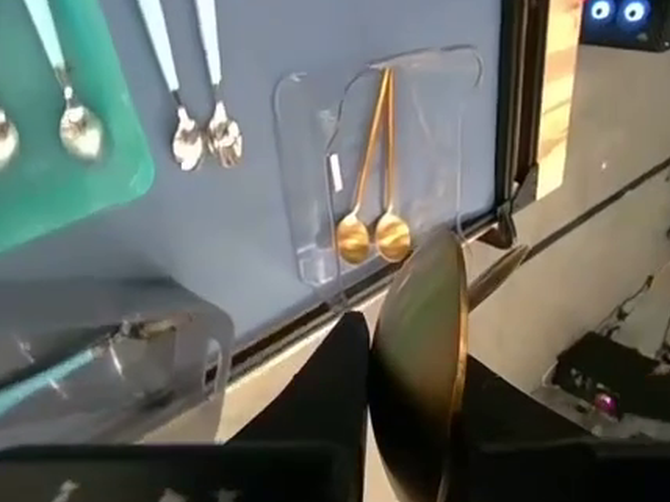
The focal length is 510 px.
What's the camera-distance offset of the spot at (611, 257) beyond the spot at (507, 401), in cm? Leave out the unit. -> 334.5
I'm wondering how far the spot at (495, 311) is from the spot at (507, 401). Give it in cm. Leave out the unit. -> 271.4
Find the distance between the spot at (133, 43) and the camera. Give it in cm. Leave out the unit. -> 36.5
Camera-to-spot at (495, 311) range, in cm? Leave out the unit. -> 264.0
